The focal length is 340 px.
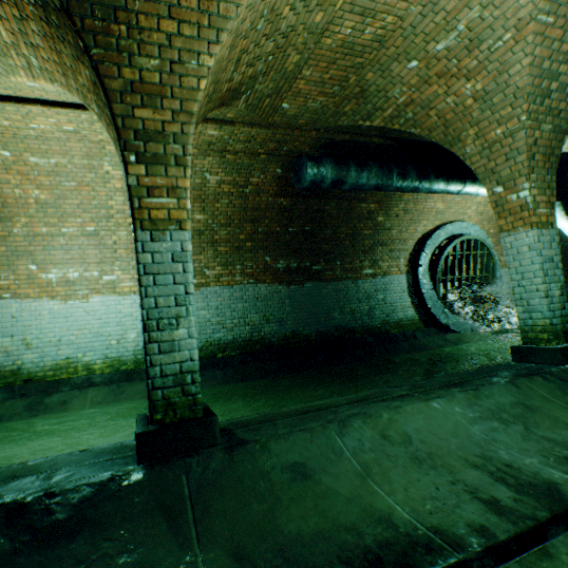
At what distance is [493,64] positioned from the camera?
4345 millimetres

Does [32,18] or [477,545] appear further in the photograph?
[32,18]

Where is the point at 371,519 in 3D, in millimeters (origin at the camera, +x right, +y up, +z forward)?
(532, -1458, 2087)

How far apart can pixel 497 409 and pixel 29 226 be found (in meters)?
8.03

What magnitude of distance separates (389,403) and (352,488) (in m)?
1.23

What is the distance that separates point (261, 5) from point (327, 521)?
4.19m

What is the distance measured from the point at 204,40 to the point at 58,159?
4.56 m

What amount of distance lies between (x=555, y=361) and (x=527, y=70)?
359cm

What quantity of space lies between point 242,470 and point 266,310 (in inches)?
235

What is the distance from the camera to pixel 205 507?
215 cm

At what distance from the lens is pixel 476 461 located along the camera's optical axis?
2678mm

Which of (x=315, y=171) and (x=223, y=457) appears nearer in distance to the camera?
(x=223, y=457)

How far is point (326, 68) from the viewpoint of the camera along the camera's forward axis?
4.81 metres

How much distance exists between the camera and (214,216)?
305 inches

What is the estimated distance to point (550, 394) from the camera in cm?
375

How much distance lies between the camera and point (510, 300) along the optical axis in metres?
11.8

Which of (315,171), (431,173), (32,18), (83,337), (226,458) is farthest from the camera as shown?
(431,173)

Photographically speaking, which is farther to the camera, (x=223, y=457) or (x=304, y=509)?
(x=223, y=457)

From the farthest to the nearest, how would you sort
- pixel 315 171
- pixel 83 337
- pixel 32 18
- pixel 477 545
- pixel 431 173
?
pixel 431 173, pixel 83 337, pixel 315 171, pixel 32 18, pixel 477 545

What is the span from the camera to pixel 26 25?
302 centimetres

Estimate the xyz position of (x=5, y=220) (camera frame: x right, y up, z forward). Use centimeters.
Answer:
(-528, 121, 619)

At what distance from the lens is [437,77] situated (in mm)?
4778

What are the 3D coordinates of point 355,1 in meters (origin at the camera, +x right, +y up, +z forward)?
(0.78, 3.14, 3.85)
